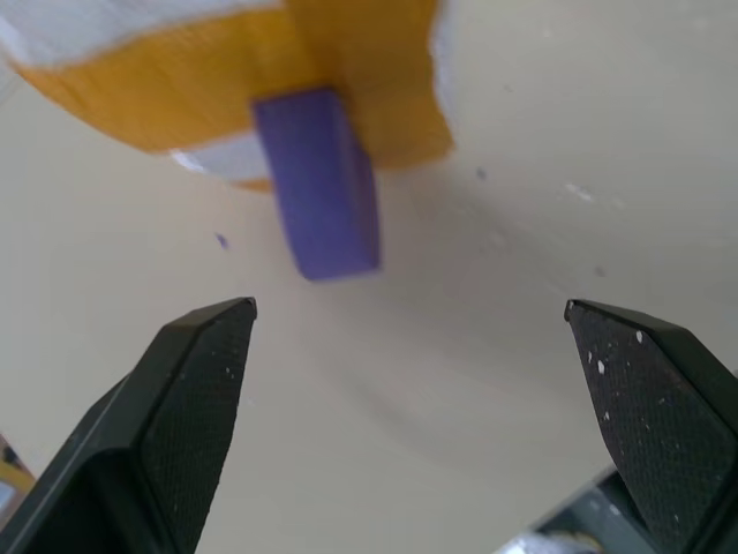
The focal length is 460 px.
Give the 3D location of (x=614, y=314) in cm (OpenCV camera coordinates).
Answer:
(4.7, 0.7, 8.7)

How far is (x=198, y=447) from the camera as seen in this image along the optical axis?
0.072m

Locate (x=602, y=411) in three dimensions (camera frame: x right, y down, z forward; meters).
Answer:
(0.046, 0.026, 0.089)

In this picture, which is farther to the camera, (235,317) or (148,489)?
(235,317)

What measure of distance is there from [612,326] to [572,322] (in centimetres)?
1.5

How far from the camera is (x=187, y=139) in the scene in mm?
121

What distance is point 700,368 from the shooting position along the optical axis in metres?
0.068

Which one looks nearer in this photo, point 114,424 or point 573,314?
point 114,424

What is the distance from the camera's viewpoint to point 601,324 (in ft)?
0.294

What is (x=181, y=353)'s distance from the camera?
70mm

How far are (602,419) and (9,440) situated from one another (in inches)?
13.00

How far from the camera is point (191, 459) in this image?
0.228 ft

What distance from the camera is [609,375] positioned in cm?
8.6

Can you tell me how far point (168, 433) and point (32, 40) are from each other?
8.4cm

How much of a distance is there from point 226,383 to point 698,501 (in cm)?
7.7

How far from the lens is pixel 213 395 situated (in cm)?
7.8

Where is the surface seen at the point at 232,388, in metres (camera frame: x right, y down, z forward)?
(-0.026, 0.021, 0.088)

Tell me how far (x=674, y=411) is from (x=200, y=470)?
0.074m

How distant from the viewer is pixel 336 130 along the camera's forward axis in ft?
0.359

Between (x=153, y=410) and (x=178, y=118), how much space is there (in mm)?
79
